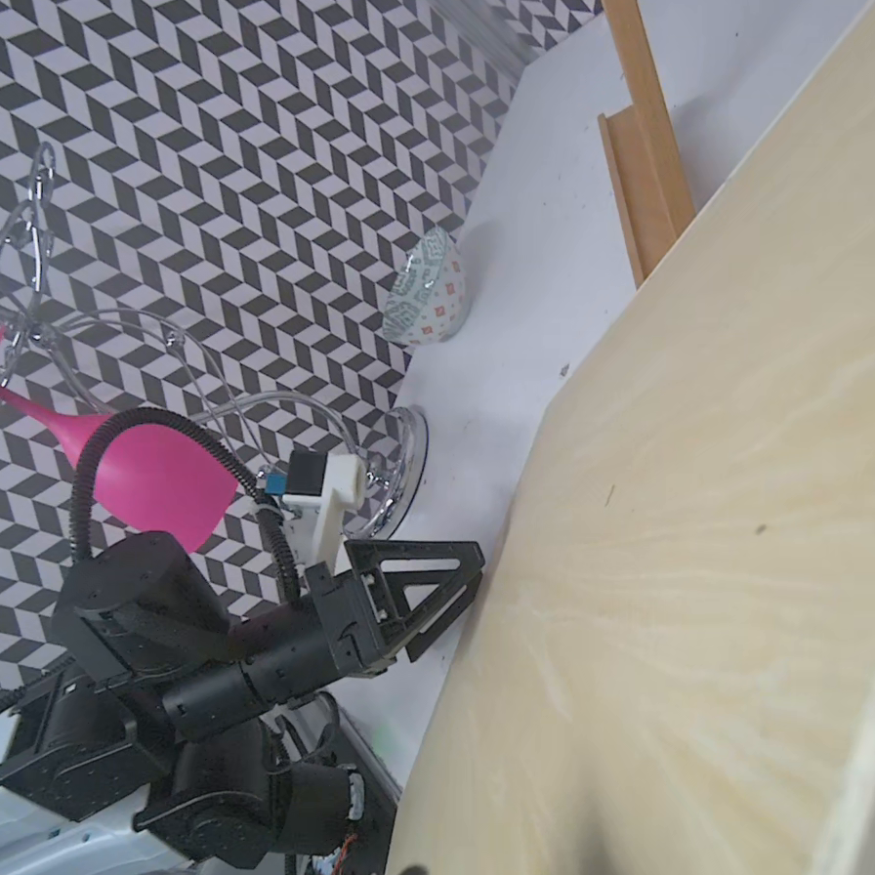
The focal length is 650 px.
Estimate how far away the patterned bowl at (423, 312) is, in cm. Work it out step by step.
True span ≈ 9.9 cm
Edge pixels: (407, 344), (455, 247)
Span in pixels = √((455 - 407)² + (344 - 247)²) = 108 px
Distance from the camera = focal length × true span / span in pixels = 650 × 9.9 / 108 = 59.6 cm
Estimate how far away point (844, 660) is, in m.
0.05
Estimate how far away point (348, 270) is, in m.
0.75
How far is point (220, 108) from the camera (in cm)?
64.9
